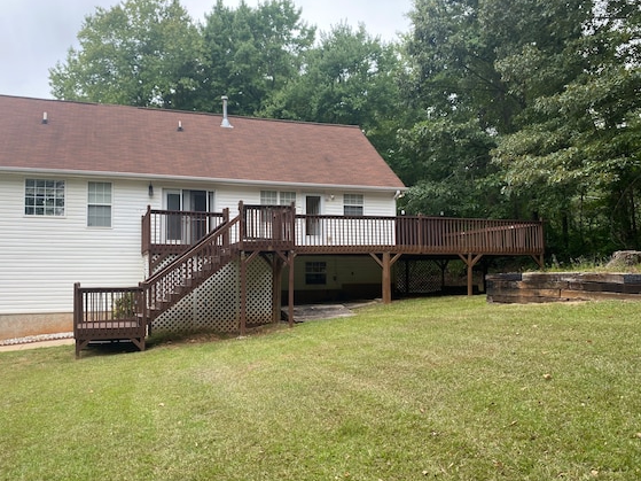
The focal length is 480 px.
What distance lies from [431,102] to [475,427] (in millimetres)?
19710

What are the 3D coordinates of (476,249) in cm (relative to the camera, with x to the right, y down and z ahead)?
(462, 27, 1433)

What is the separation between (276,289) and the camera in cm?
1199

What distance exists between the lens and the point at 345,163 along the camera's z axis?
55.8 ft

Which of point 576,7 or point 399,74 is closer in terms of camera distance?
point 576,7

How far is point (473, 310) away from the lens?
9484 millimetres

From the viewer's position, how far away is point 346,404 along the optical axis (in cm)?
452

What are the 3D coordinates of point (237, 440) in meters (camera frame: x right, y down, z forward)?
(-0.70, 1.68, 3.97)

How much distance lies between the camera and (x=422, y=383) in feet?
16.1

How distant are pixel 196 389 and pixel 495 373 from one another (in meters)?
3.38

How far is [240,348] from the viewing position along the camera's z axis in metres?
8.38

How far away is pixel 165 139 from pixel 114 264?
493 cm

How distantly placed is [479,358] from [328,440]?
252 cm

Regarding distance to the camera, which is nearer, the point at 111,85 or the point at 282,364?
the point at 282,364

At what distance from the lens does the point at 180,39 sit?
29.5 metres

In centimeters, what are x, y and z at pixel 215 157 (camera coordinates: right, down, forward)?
(-346, -271, 1550)

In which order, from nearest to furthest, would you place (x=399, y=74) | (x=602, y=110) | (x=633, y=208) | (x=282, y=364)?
1. (x=282, y=364)
2. (x=602, y=110)
3. (x=633, y=208)
4. (x=399, y=74)

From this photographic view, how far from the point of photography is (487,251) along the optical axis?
567 inches

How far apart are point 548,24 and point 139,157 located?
551 inches

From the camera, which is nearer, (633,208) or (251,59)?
(633,208)

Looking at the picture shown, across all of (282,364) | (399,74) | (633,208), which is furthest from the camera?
(399,74)

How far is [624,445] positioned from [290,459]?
2330 mm

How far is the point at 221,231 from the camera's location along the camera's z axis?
423 inches
